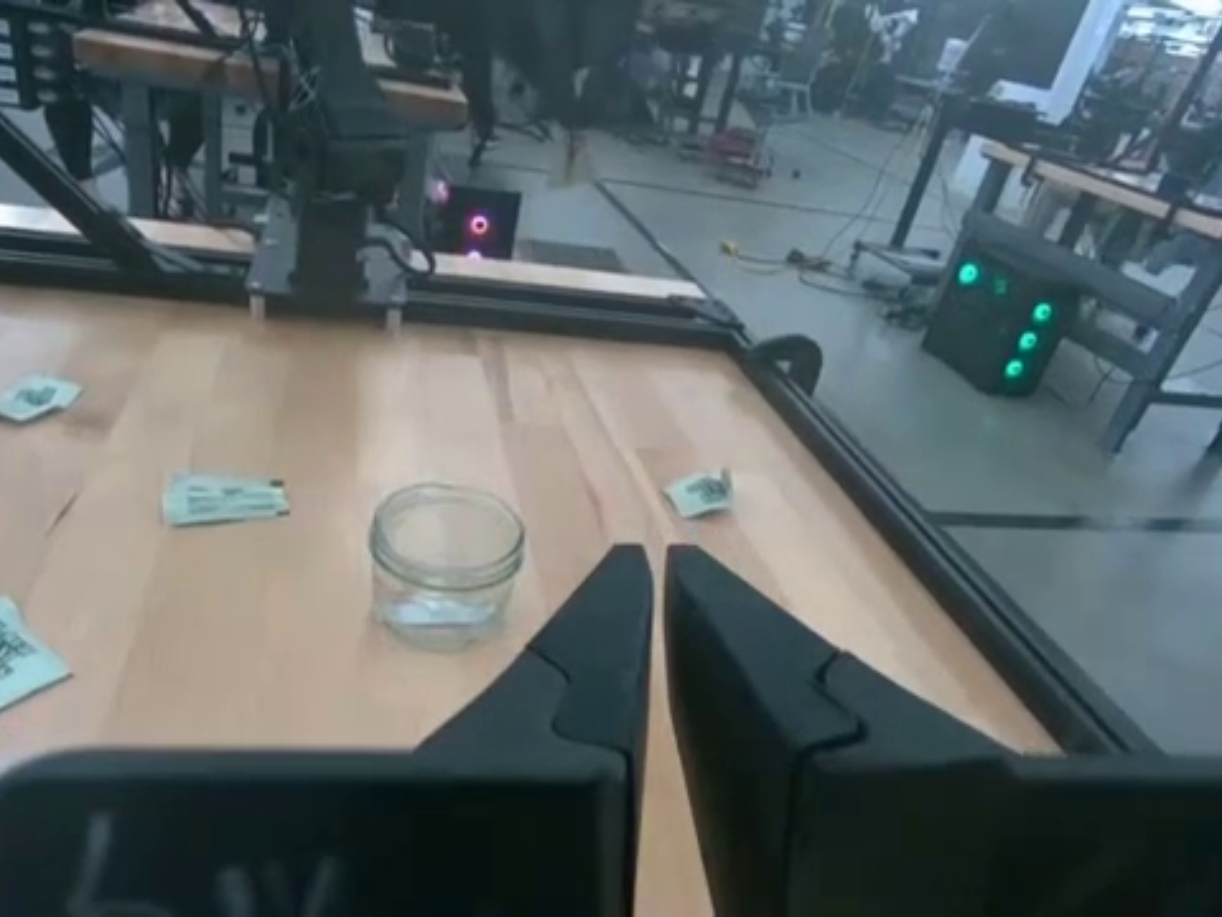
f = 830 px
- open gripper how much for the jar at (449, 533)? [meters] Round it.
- Around 0.07 m across.
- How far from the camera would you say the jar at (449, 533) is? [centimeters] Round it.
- The camera is 39 cm from the jar at (449, 533).
